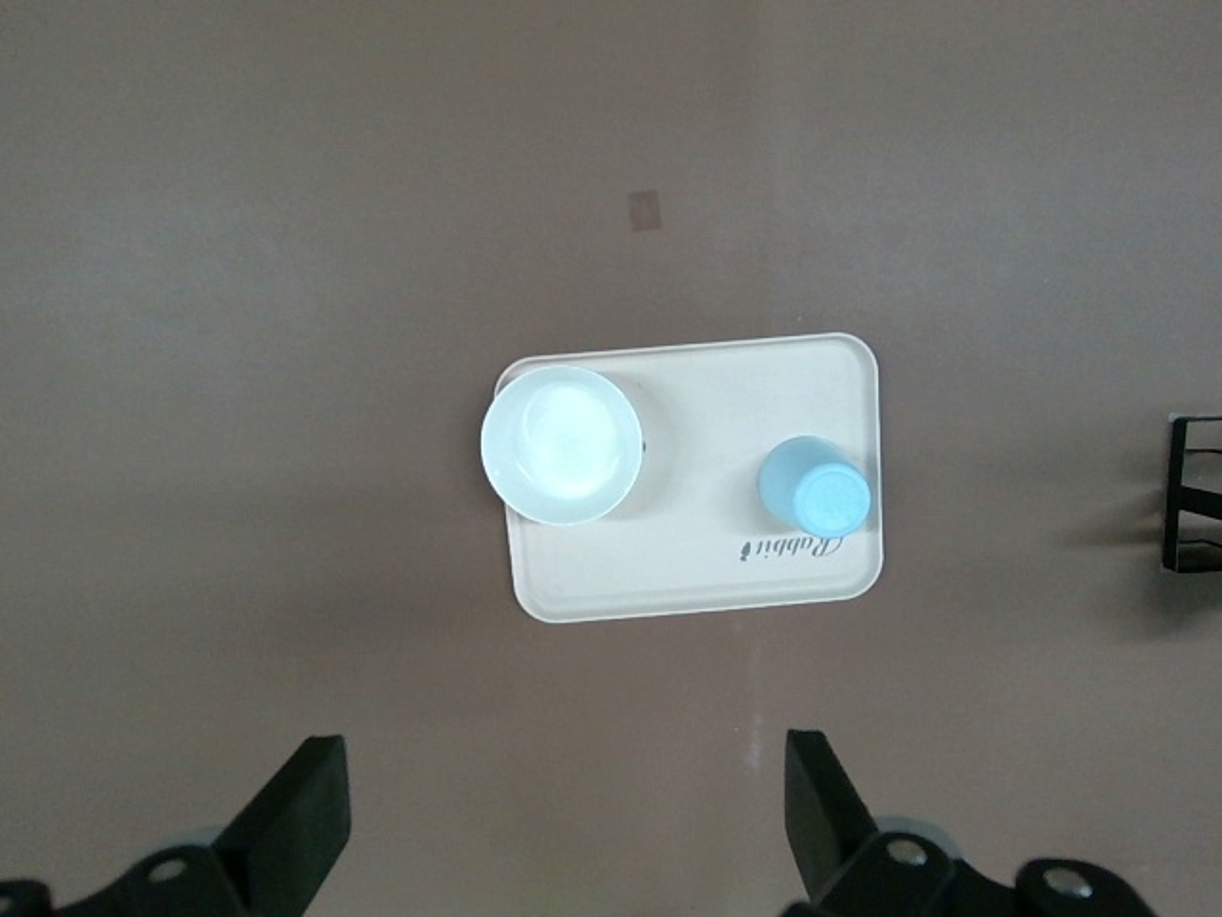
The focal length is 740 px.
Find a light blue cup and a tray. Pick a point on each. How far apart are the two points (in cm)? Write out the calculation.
Light blue cup: at (812, 488), depth ≈ 51.5 cm
Tray: at (690, 543), depth ≈ 61.3 cm
Gap across the image ≈ 9.0 cm
Depth gap = 61.3 - 51.5 = 9.8 cm
Total distance = √(gap across the image² + depth gap²) = √(9.0² + 9.8²) = 13.3 cm
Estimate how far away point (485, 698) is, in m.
0.631
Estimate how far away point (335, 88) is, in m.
0.557
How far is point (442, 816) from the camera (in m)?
0.646
